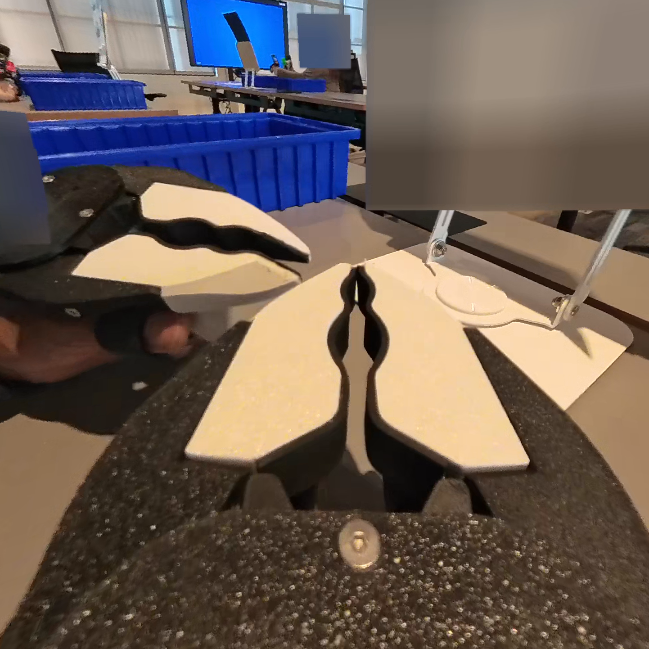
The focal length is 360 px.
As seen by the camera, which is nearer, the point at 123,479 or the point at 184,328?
the point at 123,479

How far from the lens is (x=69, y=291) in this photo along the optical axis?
154 mm

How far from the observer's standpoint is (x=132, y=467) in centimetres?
6.8

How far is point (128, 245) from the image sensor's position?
16.6cm

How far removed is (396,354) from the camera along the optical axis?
0.087 m

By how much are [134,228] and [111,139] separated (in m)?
0.489

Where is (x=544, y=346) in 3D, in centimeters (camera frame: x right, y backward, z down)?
(16.9, -26.6, 1.5)

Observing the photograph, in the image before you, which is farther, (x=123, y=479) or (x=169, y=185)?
(x=169, y=185)

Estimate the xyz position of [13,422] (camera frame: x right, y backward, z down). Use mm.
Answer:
(-174, -229, 53)

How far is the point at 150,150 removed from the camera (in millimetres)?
376

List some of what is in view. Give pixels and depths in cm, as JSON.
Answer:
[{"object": "blue bin", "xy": [204, 151], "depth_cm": 41.4}]

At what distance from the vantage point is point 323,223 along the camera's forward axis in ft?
1.579

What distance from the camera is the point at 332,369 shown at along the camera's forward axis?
0.084 meters

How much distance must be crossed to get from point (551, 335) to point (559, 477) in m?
0.258

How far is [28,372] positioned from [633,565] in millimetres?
261

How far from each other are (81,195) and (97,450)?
0.132 meters

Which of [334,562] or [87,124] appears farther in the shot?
[87,124]

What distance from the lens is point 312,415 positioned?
0.244ft
